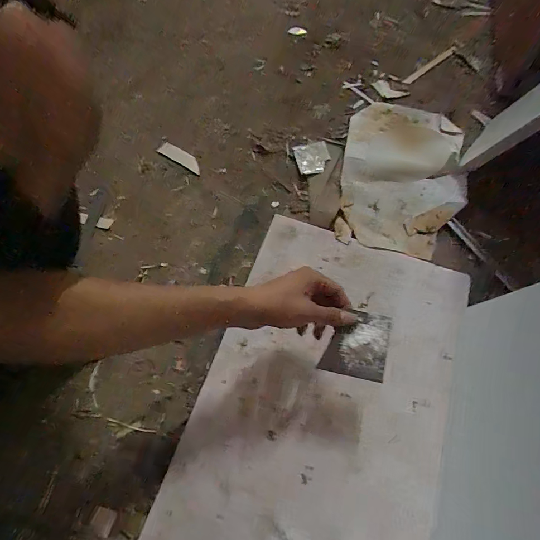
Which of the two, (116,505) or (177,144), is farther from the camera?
(177,144)

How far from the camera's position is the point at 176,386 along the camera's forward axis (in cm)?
47.3

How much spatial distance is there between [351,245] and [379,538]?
15.01 inches

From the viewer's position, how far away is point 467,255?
0.558m

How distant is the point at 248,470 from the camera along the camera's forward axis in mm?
424

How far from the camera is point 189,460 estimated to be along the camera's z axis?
1.415 feet

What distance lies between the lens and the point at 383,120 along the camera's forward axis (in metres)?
0.656

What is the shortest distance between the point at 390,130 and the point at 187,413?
1.966ft

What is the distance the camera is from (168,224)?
59.7 centimetres

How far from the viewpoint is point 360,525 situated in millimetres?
406

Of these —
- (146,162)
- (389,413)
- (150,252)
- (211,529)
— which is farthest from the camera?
(146,162)

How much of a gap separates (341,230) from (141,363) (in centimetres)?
36.0

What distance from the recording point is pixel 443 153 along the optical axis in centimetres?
63.0

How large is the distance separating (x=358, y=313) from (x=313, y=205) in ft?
0.787

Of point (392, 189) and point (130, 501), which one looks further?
point (392, 189)

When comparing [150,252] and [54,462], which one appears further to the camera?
[150,252]

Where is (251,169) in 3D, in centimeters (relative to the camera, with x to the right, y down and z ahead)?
(-3.3, -17.8, 61.1)

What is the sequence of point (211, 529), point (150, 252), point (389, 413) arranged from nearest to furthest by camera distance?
point (211, 529) → point (389, 413) → point (150, 252)

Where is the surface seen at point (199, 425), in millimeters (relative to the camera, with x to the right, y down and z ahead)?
(-91, 203, 450)

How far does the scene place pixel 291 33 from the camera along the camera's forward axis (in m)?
0.778

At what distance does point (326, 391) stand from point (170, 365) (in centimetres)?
21.6

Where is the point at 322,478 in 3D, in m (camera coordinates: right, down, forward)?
(0.063, 0.251, 0.416)

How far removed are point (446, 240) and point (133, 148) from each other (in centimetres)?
56.6
